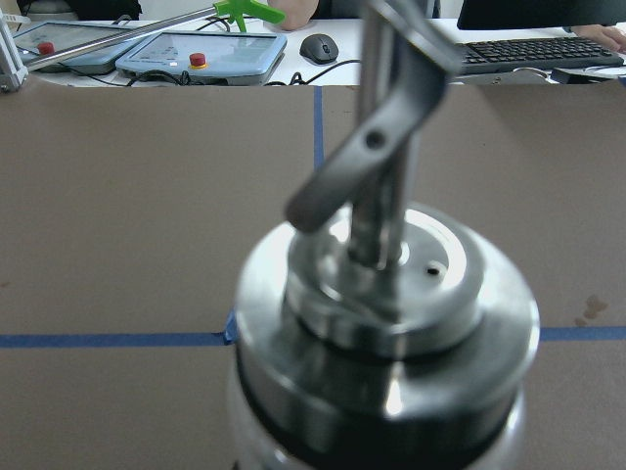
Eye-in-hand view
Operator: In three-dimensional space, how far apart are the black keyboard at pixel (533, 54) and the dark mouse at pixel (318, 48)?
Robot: 44.3cm.
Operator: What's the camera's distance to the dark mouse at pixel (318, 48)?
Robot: 94.1cm.
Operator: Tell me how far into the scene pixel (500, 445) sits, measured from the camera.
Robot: 14.5cm.
